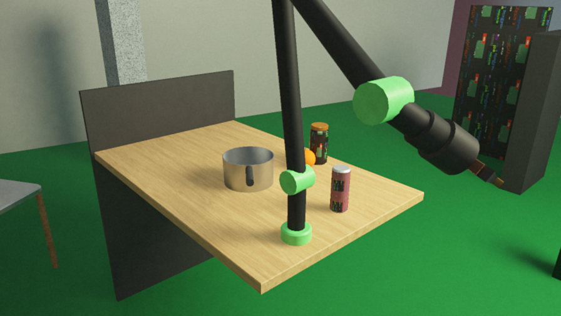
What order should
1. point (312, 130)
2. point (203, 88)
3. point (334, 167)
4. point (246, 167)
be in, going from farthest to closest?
point (203, 88) → point (312, 130) → point (246, 167) → point (334, 167)

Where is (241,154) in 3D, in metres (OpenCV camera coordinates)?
(-0.133, -0.012, 1.411)

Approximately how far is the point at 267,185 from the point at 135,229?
2.719ft

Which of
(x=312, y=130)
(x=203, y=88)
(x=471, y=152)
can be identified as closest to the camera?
(x=471, y=152)

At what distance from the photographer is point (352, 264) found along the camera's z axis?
2146 mm

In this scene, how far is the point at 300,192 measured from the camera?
98.0 cm

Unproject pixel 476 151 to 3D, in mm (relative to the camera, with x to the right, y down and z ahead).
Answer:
(292, -10, 608)

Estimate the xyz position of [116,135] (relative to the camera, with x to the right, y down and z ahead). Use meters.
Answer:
(-0.663, -0.090, 1.643)

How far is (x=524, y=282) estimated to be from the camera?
202.1 cm

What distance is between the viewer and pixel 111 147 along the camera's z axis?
5.394ft

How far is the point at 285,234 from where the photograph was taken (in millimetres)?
1016

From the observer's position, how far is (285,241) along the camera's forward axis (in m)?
1.024

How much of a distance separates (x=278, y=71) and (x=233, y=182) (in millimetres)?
487

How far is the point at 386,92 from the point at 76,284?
196.1cm

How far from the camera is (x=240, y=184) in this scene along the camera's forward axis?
1281mm

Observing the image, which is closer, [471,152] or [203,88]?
[471,152]

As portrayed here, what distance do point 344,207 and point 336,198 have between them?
4.0 cm

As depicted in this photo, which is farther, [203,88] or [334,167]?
[203,88]

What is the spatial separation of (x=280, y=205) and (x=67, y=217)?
1.922 m

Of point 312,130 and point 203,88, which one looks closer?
point 312,130

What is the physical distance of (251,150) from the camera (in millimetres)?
1412

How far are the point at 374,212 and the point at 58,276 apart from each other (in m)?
1.684

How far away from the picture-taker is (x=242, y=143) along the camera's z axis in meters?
1.706
